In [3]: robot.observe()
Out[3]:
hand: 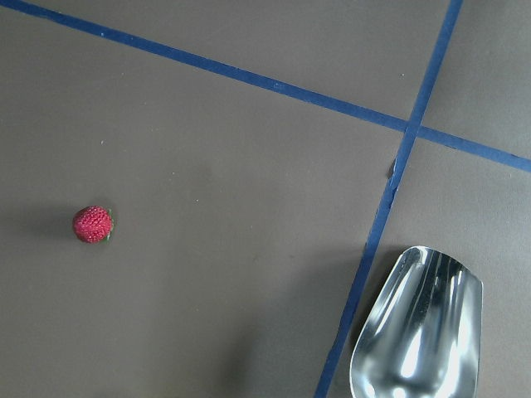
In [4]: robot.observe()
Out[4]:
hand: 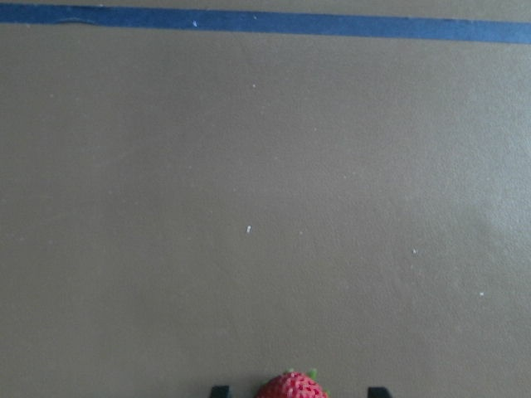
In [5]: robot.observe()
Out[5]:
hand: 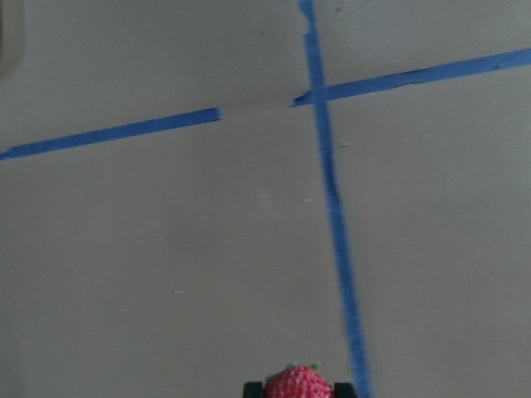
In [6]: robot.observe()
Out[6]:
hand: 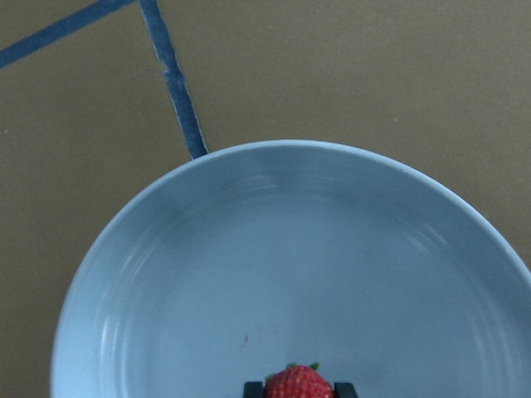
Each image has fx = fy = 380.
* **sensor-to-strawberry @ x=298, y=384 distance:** 0.14 m
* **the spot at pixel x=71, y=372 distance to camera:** 0.17 m
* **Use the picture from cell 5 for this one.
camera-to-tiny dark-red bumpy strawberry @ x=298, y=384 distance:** 0.14 m
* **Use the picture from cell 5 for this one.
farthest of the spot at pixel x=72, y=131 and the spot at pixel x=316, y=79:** The spot at pixel x=72, y=131
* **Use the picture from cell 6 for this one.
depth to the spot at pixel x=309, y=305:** 0.17 m
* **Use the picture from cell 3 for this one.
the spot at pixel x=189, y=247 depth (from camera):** 0.34 m
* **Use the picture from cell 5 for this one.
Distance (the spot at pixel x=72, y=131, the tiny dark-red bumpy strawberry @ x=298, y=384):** 0.26 m
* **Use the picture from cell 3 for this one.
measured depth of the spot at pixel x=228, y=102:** 0.34 m
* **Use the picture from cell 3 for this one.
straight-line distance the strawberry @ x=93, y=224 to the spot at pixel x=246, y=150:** 0.14 m
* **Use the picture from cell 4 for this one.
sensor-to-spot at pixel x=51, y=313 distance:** 0.16 m
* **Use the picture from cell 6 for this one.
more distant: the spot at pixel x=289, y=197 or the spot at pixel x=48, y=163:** The spot at pixel x=48, y=163
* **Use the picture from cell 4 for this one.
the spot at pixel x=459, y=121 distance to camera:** 0.17 m
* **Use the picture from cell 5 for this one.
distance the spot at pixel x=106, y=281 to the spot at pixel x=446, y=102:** 0.27 m
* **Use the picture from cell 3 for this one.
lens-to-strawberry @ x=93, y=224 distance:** 0.32 m
